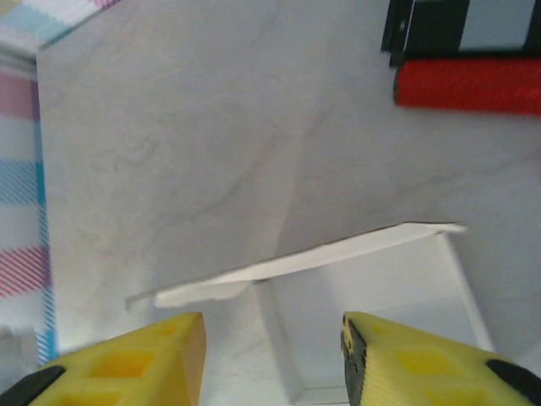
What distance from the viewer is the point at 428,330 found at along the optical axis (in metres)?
0.30

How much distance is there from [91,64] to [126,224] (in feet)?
0.92

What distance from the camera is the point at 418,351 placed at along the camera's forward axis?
0.07 meters

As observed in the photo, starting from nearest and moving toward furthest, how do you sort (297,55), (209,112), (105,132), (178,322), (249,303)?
1. (178,322)
2. (297,55)
3. (249,303)
4. (209,112)
5. (105,132)

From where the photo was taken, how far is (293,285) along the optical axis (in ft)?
1.22

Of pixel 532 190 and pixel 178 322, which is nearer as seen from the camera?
pixel 178 322

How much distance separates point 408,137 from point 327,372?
25.5 cm

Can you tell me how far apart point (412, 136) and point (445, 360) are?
0.28m

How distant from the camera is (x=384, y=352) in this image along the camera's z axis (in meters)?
0.07

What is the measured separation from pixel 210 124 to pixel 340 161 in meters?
0.18

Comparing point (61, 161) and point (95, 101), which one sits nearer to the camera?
point (95, 101)

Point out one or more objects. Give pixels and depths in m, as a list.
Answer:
- red block [469, 85]: 0.251 m

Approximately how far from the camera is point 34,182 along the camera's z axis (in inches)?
26.61

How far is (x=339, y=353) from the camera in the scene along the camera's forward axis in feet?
1.13

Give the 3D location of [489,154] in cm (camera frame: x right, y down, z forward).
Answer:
(18.7, -4.2, 27.6)

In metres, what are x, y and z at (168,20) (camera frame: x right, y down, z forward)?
(-0.137, -0.257, 0.461)

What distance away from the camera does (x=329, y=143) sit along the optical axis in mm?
347

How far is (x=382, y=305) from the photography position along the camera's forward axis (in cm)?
32.3
